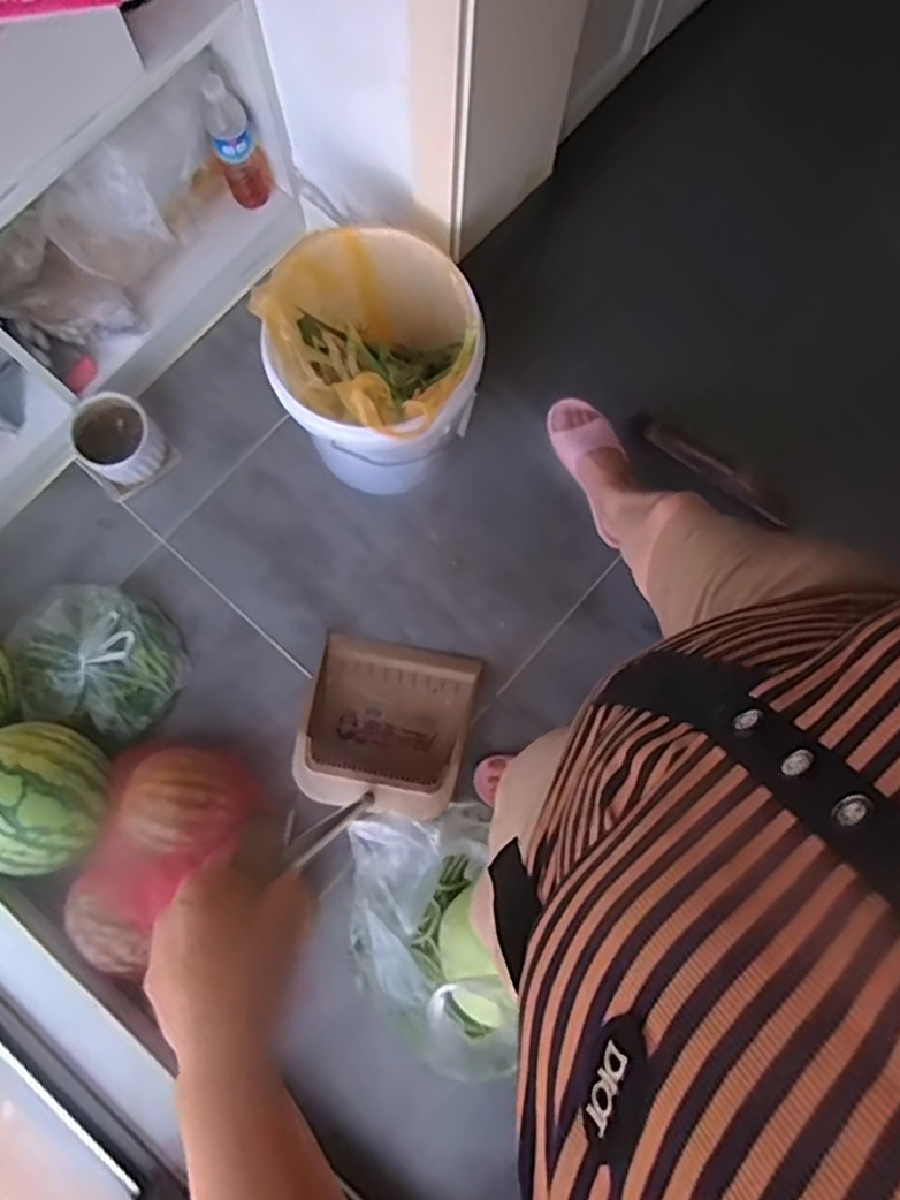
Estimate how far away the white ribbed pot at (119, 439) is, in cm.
115.3
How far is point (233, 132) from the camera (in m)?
1.07
